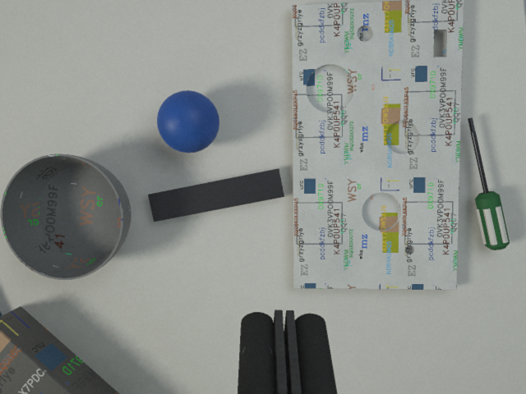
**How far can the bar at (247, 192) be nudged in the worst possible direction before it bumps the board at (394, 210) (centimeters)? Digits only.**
0.7

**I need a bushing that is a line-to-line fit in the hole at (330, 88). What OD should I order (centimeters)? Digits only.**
3.4

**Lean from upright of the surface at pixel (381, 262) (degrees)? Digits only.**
90

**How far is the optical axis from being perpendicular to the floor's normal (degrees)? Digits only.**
83

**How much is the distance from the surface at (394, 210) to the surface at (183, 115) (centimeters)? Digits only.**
16.1

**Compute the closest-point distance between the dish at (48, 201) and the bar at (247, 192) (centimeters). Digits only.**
1.4

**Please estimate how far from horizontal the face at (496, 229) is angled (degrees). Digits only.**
7

